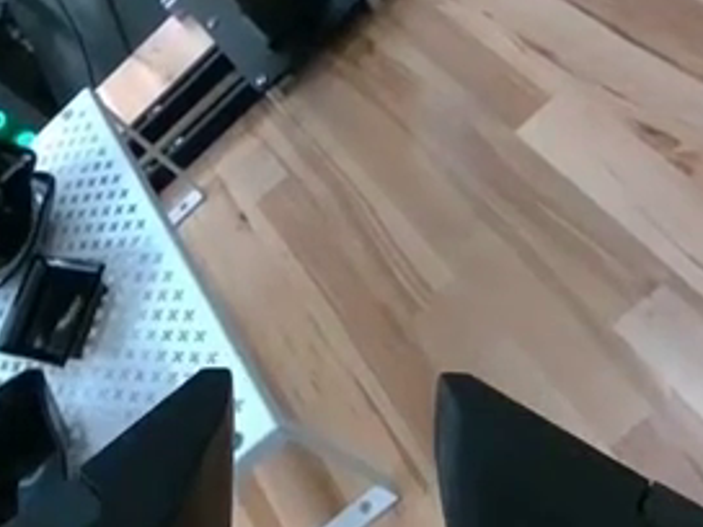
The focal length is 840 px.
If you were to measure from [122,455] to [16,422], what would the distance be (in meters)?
0.383

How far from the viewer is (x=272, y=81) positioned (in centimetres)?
67.0

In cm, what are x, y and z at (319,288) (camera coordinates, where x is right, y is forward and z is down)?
(-2.4, 58.1, 1.7)

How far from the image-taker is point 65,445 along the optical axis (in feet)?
1.386

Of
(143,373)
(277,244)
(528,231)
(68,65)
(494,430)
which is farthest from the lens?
(68,65)

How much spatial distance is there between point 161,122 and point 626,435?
46.5cm

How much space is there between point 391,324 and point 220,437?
0.455 metres

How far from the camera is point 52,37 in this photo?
219.7 cm

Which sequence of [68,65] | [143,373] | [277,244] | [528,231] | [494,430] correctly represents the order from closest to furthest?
[494,430] < [143,373] < [528,231] < [277,244] < [68,65]

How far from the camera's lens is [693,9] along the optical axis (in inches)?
21.04

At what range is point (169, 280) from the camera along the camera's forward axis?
452 millimetres

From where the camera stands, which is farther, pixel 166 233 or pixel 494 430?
pixel 166 233

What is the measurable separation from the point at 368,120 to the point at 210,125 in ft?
0.481

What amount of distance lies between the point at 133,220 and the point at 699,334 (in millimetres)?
316

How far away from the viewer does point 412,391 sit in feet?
1.678

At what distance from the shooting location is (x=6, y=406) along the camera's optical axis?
0.420 m

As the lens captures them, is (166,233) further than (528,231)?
No

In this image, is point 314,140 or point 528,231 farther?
point 314,140

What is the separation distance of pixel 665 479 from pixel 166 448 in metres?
0.394

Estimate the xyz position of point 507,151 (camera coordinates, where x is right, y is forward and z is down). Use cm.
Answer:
(9.9, 55.6, -7.3)

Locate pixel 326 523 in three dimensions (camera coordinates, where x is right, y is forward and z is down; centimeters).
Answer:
(-1.6, 49.8, 15.5)

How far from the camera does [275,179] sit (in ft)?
2.126

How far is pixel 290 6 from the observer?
665 mm
